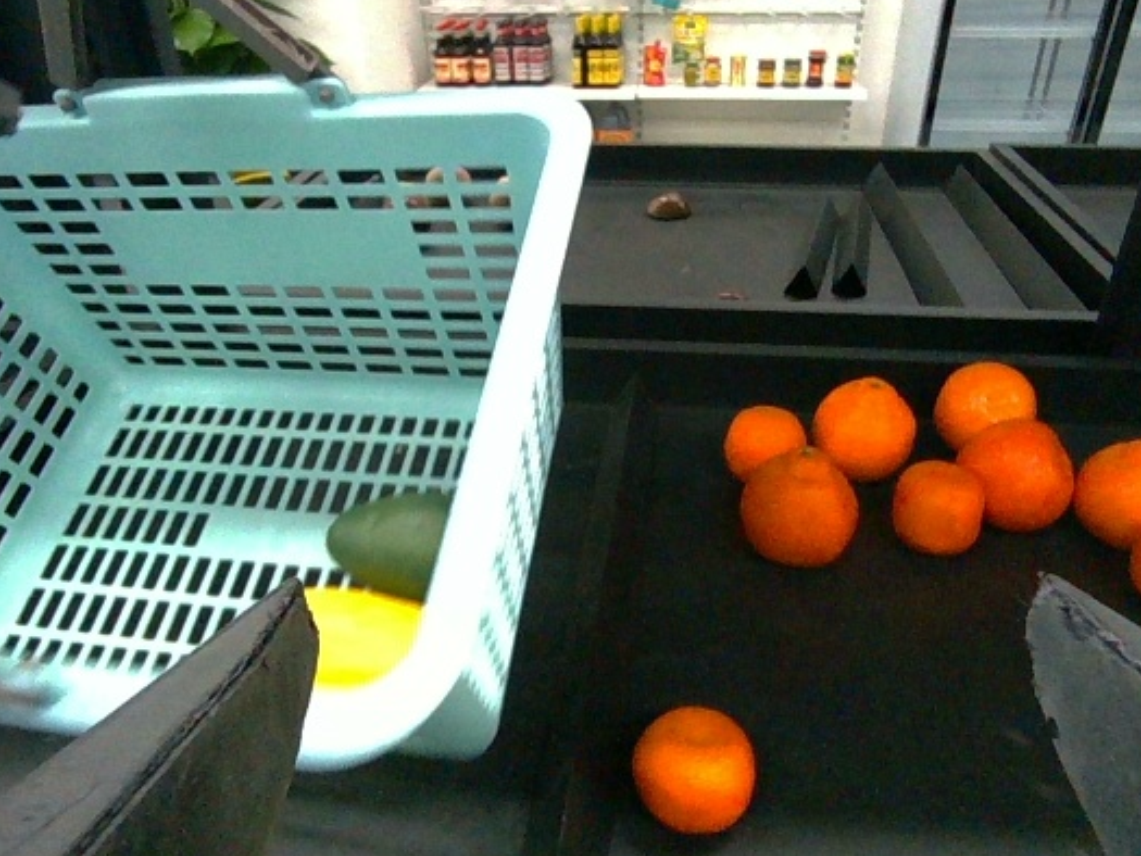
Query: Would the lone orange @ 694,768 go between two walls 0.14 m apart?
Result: Yes
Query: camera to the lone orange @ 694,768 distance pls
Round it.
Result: 51 cm
